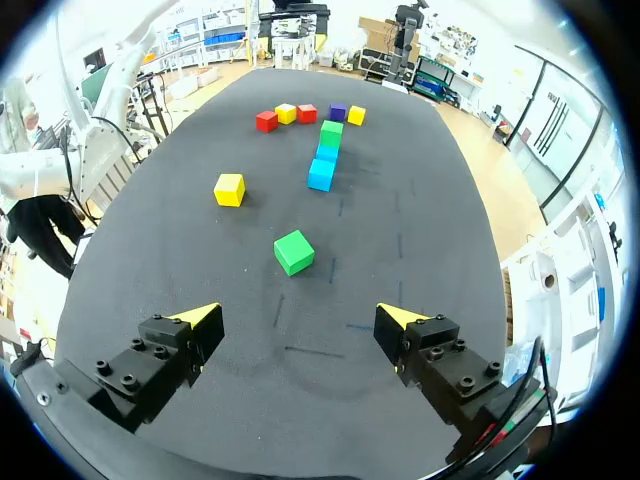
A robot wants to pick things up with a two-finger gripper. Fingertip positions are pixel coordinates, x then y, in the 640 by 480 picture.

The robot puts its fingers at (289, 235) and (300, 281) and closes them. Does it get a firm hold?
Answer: Yes

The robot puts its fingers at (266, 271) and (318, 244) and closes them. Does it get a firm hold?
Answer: Yes

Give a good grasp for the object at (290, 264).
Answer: [[272, 269], [313, 245]]

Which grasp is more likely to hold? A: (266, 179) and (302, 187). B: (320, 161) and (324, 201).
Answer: B

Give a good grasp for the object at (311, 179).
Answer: [[302, 175], [338, 184]]

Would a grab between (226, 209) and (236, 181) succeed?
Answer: Yes

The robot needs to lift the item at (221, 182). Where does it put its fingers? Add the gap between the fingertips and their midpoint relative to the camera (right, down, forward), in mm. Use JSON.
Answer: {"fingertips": [[208, 196], [255, 196]], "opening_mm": 65, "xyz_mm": [-98, -48, 263]}

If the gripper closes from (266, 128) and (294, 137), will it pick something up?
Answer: No

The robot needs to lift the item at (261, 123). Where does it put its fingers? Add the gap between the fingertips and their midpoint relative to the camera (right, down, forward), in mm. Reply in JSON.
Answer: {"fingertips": [[251, 124], [281, 128]], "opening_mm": 64, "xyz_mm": [-75, -201, 357]}

